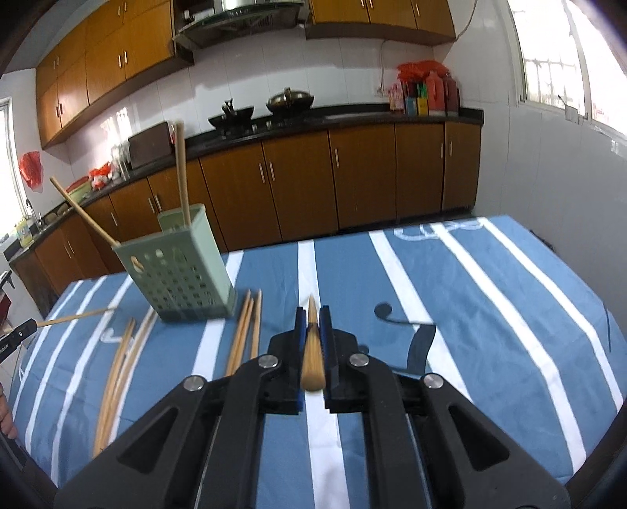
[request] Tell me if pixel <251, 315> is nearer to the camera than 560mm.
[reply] yes
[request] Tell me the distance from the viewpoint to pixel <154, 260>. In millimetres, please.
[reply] 243
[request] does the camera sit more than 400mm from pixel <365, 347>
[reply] no
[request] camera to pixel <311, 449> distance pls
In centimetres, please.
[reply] 16.0
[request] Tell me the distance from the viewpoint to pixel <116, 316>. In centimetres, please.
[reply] 32.4
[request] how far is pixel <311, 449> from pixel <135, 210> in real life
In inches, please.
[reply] 66.4
